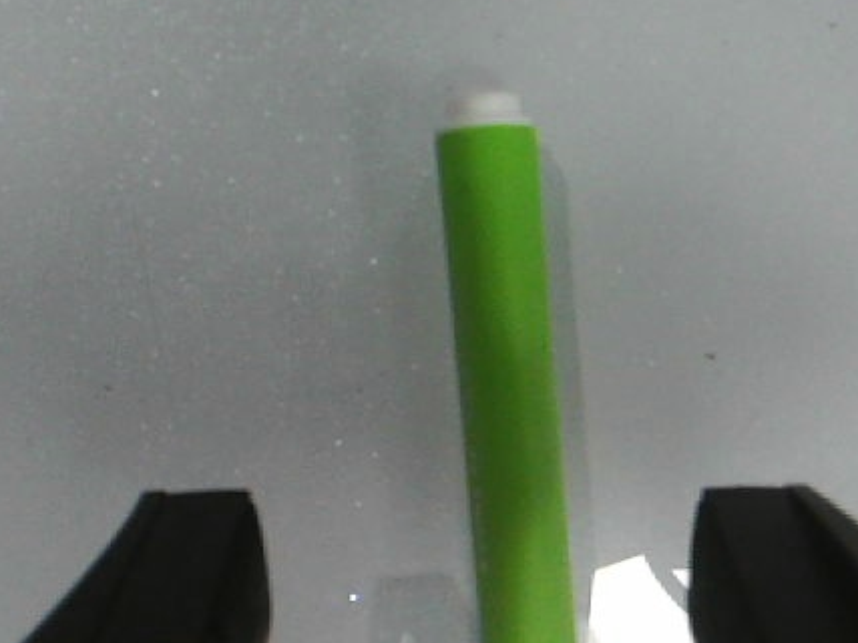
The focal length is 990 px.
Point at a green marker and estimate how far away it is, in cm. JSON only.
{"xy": [489, 155], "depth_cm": 14.7}
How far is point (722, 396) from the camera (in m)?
0.16
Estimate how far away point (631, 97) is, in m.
0.16
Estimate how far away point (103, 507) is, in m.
0.17
